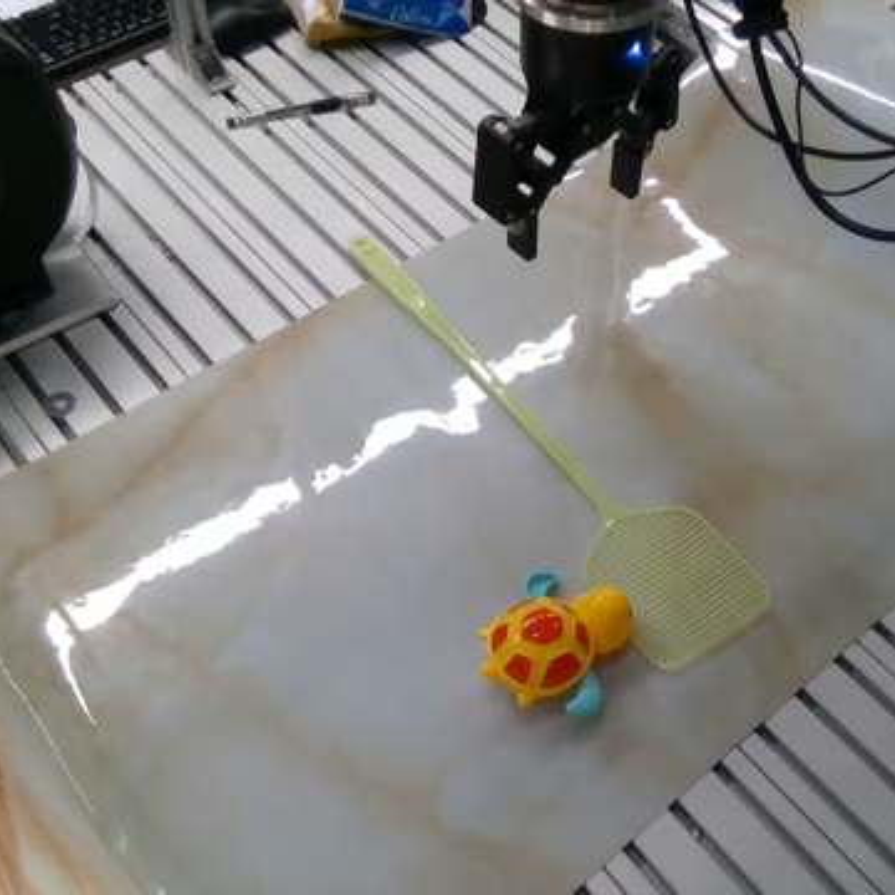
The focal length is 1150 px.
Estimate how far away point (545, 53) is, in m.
0.619
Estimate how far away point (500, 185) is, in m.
0.656
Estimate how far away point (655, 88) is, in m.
0.711
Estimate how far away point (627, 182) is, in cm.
75.4
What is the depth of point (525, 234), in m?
0.707
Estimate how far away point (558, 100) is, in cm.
64.5
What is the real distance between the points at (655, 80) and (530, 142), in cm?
8.9
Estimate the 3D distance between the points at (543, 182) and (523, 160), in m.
0.018
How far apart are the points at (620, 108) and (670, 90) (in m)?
0.053
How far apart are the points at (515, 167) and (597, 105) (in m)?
0.065
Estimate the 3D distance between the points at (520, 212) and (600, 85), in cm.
9.6
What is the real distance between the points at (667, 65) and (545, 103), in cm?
9.5
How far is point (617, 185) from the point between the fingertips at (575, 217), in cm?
4.2
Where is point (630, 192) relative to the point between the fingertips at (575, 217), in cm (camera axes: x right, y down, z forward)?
3.6, -1.9, 1.2
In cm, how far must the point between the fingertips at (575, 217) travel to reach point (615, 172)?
4.4
